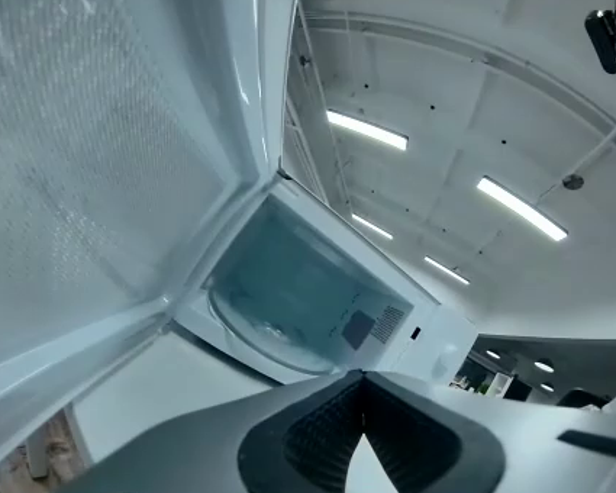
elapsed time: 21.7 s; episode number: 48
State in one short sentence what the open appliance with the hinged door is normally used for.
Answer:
It is a microwave oven, normally used for heating food.
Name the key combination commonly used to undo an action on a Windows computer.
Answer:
Ctrl+Z
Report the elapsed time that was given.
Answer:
21.7 s
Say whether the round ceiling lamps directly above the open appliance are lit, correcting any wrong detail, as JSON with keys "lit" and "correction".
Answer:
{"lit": true, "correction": "The lamps above the appliance are long and straight, not round."}
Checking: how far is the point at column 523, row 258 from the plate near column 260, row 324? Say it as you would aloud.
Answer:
four hundred sixty-two centimetres
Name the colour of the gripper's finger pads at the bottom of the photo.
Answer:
Black
